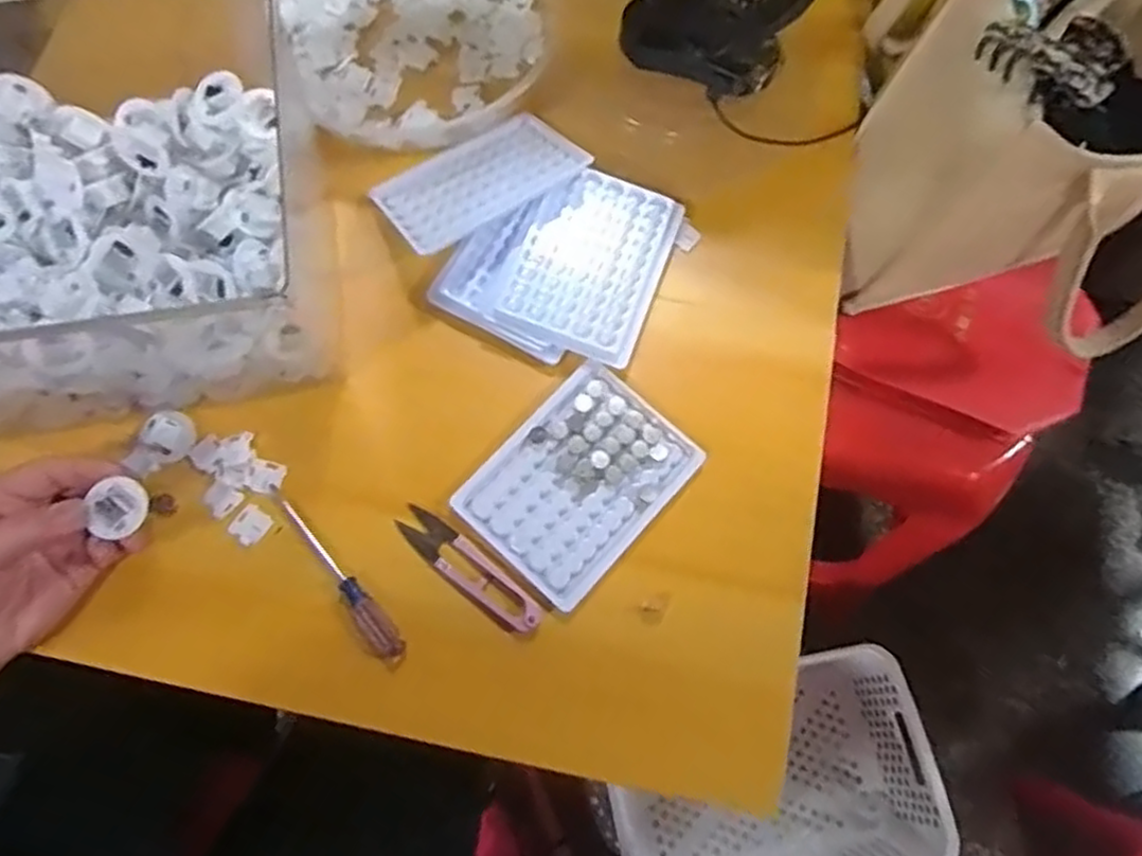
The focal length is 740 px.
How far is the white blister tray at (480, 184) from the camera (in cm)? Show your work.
Edge pixels: (393, 226), (565, 138)
True size ≈ 13.1 cm
Size in the image = sqrt((565 - 393)^2 + (226 - 138)^2) = 193 px
Distance from the camera = focal length * true size / size in the image = 740 * 13.1 / 193 = 50.2 cm
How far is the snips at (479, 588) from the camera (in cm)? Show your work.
Edge pixels: (408, 507), (540, 625)
True size ≈ 10.4 cm
Size in the image = sqrt((540 - 408)^2 + (625 - 507)^2) = 177 px
Distance from the camera = focal length * true size / size in the image = 740 * 10.4 / 177 = 43.5 cm
